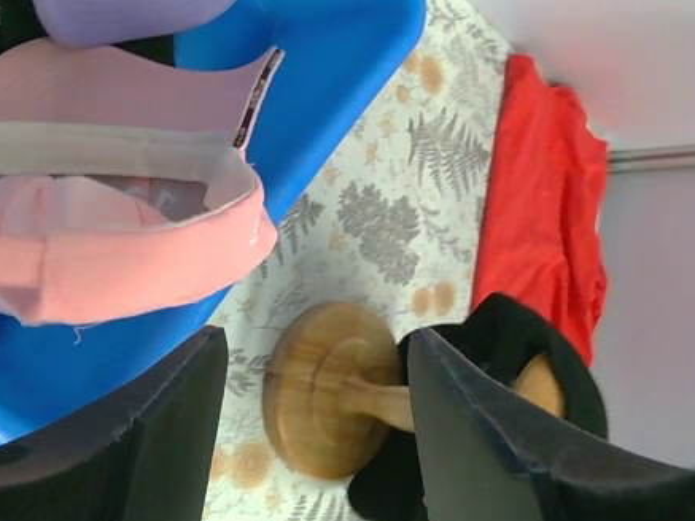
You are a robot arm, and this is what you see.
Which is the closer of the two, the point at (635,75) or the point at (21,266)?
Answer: point at (21,266)
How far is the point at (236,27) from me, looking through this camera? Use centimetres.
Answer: 47.2
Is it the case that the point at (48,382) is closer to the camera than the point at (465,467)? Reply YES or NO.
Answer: NO
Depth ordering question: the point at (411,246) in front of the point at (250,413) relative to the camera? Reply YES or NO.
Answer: NO
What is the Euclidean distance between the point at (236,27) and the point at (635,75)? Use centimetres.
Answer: 55.7
